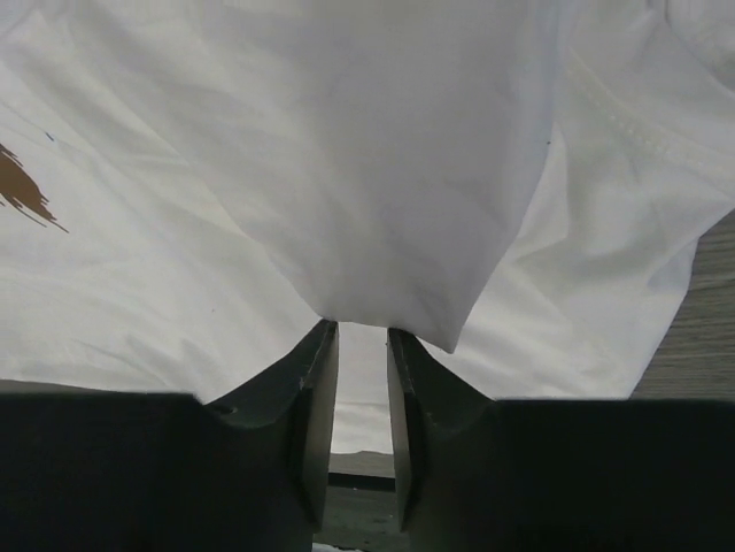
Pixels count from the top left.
The distance from the gripper fingertips to the cloth at pixel (x=236, y=171) is what, in centimeters?
6.9 cm

